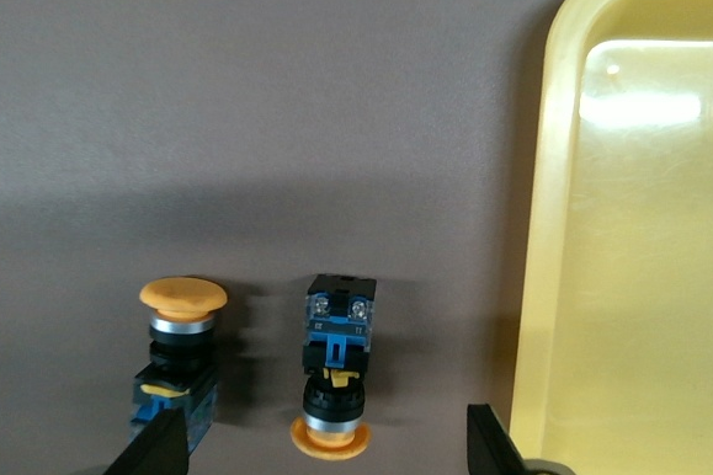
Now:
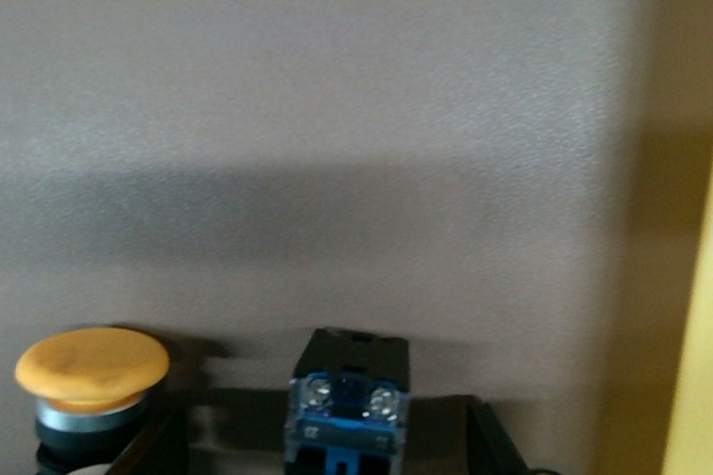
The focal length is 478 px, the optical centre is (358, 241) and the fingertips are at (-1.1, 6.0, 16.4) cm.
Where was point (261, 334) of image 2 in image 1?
[283, 280]
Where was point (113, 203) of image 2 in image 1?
[188, 197]
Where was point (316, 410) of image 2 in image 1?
[320, 314]
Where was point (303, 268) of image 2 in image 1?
[310, 238]
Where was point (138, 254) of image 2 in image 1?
[204, 230]
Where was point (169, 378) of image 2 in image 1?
[226, 307]
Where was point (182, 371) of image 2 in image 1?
[234, 304]
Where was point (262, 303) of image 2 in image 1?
[284, 261]
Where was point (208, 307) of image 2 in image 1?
[249, 264]
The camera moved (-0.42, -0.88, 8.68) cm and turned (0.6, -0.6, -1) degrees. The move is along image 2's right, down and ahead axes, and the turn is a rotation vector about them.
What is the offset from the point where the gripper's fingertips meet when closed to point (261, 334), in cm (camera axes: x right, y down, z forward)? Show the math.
In image 1: (283, 280)
Lens distortion: small
Without the rotation = (283, 280) rotated by (-0.6, 0.6, 1) degrees = (287, 284)
Disparity in y = 284 - 334 = -50 px
Pixels from centre = 284 - 241 = 43 px
Depth = (focal length * move down - pixels from centre * move ahead) / disparity = (478 * (-0.88) - 43 * 8.68) / (-50) = (-420.64 - 373.24) / (-50) = -793.88 / (-50) = 15.9 cm
Right of the camera = (x - centre x) * depth / focal length = (261 - 358) * 15.9 / 478 = -3.2 cm
Down from the camera = (y - centre y) * depth / focal length = (334 - 241) * 15.9 / 478 = 3.1 cm
Offset = (right, down, depth) - fingertips = (-3.2, 3.1, 15.9) - (-1.1, 6.0, 16.4) = (-2.1, -2.9, -0.5) cm
Between the fingers? no
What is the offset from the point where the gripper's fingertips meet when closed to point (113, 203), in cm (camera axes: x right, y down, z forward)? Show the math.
In image 1: (188, 197)
Lens distortion: small
Without the rotation = (188, 197) rotated by (-0.6, 0.6, 1) degrees = (195, 199)
Disparity in x = 195 - 113 = 82 px
Pixels from centre = 195 - 358 = -163 px
Depth = (focal length * move right - pixels from centre * move ahead) / disparity = (478 * (-0.42) - (-163) * 8.68) / 82 = (-200.76 - (-1414.84)) / 82 = 1214.08 / 82 = 14.8 cm
Right of the camera = (x - centre x) * depth / focal length = (113 - 358) * 14.8 / 478 = -7.6 cm
Down from the camera = (y - centre y) * depth / focal length = (203 - 241) * 14.8 / 478 = -1.2 cm
Offset = (right, down, depth) - fingertips = (-7.6, -1.2, 14.8) - (-1.1, 6.0, 16.4) = (-6.5, -7.2, -1.6) cm
Between the fingers? no
